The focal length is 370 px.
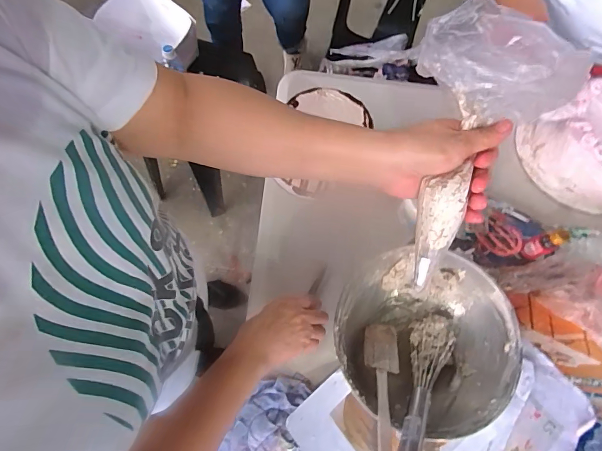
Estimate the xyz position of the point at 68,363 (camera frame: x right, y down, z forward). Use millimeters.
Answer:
(-136, 81, 203)

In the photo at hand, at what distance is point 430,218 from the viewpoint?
1.174 ft

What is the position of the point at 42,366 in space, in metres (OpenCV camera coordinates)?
(-0.143, 0.078, 0.190)

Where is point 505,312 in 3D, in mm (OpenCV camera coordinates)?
(273, 119, 507)

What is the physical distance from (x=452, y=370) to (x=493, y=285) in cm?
15.0

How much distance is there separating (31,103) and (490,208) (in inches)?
25.52

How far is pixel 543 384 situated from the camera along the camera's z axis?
55.6 cm

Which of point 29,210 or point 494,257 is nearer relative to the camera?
point 29,210

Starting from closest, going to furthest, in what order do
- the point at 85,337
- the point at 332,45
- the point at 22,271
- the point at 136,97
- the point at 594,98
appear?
1. the point at 22,271
2. the point at 85,337
3. the point at 136,97
4. the point at 594,98
5. the point at 332,45

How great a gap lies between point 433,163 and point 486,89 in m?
0.069

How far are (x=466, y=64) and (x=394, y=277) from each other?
0.311 m

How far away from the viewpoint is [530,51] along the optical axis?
288 mm

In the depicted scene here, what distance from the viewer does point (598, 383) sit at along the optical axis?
56.3 cm

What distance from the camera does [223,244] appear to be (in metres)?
1.333

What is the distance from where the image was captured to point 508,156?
71.4 centimetres

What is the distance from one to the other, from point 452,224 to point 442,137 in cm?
8.0

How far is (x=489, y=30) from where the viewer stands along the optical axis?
29.3 cm

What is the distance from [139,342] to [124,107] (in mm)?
174

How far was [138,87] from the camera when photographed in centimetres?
28.2

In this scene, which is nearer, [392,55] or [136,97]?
[136,97]

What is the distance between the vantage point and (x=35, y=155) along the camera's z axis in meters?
0.194

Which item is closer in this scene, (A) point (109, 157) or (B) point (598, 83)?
(A) point (109, 157)

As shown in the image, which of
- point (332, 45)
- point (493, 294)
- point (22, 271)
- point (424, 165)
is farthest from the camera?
point (332, 45)
